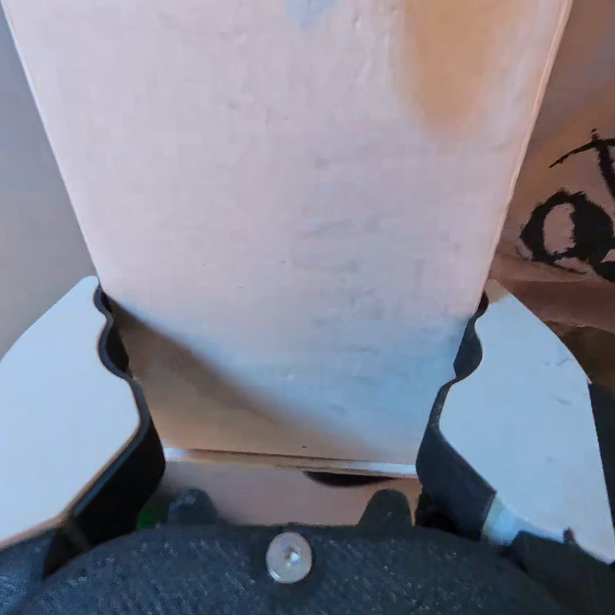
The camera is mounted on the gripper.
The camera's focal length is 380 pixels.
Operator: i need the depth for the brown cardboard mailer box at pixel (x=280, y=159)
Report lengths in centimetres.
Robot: 8.2
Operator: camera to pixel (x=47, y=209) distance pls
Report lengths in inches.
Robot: 7.2
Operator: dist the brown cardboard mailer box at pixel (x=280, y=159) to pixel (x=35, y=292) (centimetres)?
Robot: 17.0
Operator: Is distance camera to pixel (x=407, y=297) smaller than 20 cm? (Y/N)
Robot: Y.
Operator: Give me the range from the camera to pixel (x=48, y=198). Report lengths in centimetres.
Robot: 18.1
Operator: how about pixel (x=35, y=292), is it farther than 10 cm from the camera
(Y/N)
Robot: Y.
